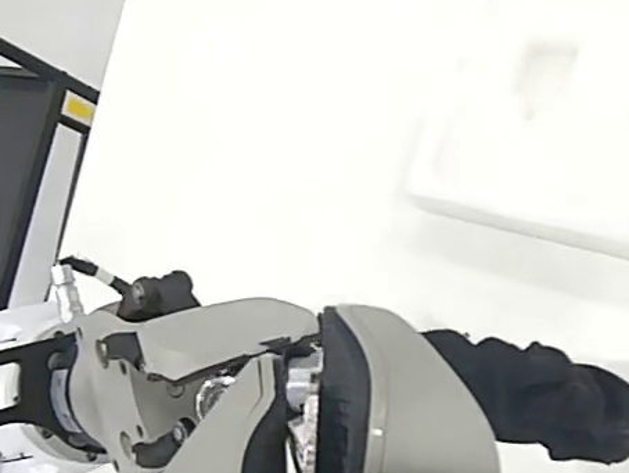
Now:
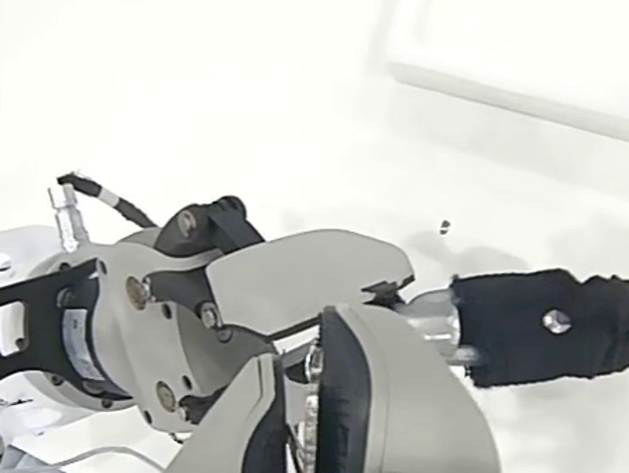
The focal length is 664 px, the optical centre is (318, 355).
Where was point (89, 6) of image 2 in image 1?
[166, 151]
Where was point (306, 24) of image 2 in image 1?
[345, 163]
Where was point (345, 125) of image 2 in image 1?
[377, 248]
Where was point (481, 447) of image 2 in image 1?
moved
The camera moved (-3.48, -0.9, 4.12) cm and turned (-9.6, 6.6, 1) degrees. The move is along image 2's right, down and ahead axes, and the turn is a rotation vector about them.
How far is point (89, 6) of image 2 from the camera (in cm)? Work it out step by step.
Same point in image 1: (166, 151)
Lens distortion: too large to triangulate
Estimated depth ≈ 56.2 cm
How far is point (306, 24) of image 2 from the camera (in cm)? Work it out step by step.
Same point in image 1: (345, 163)
Lens distortion: small
Corrected for the turn = (345, 163) rotated by (9.6, -6.6, -1) degrees = (263, 35)
Disparity in x = 263 − 306 = -43 px
Pixels from centre = 263 − 318 = -55 px
Depth = (focal length × move right − pixels from centre × move ahead) ÷ disparity = (664 × (-3.48) − (-55) × 4.12) ÷ (-43) = (-2310.72 − (-226.6)) ÷ (-43) = -2084.12 ÷ (-43) = 48.5 cm
